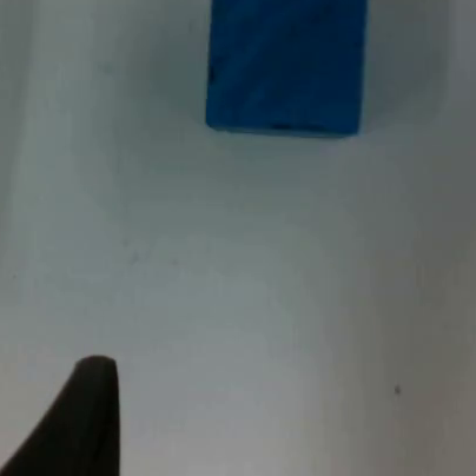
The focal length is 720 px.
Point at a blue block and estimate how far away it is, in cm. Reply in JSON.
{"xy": [289, 52], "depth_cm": 23.4}
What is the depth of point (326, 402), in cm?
28.9
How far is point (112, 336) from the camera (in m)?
0.301
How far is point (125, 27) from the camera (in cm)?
29.7
